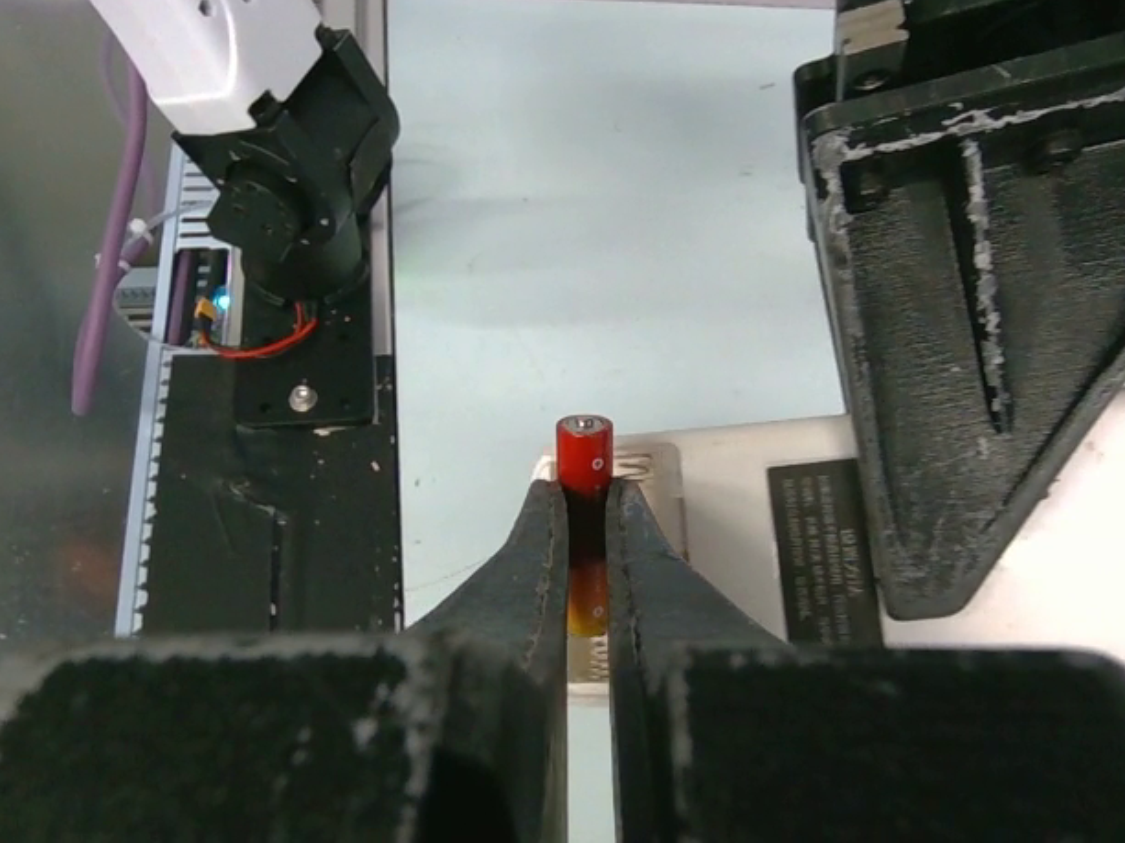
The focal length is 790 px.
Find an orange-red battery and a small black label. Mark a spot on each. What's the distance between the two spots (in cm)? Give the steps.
Orange-red battery: pixel (584, 430), depth: about 13.6 cm
Small black label: pixel (817, 489), depth: about 14.5 cm
Gap in the image plane: about 4.4 cm
Depth gap = 14.5 - 13.6 = 0.9 cm
Straight-line distance = sqrt(gap in the image plane^2 + depth gap^2) = sqrt(4.4^2 + 0.9^2) = 4.5 cm
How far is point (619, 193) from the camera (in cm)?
52.3
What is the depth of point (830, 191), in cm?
12.7
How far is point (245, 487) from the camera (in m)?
0.40
